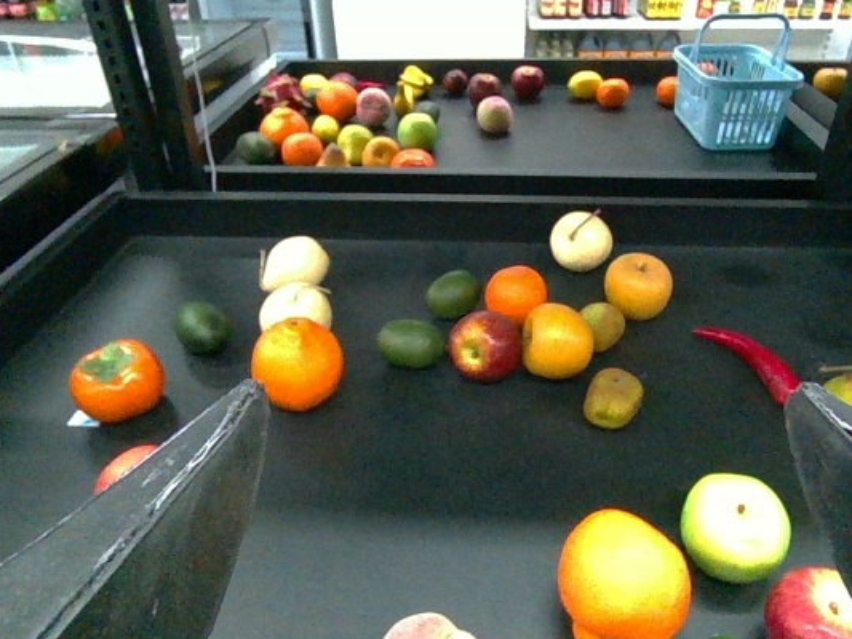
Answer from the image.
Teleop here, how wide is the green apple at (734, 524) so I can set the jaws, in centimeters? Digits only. 8.8
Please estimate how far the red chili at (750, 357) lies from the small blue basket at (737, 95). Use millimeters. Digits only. 842
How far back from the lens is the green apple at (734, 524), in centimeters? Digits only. 51.2
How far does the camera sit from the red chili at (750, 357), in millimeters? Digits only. 769
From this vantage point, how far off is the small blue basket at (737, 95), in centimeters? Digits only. 140.6
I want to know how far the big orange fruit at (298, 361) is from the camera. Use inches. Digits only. 26.1
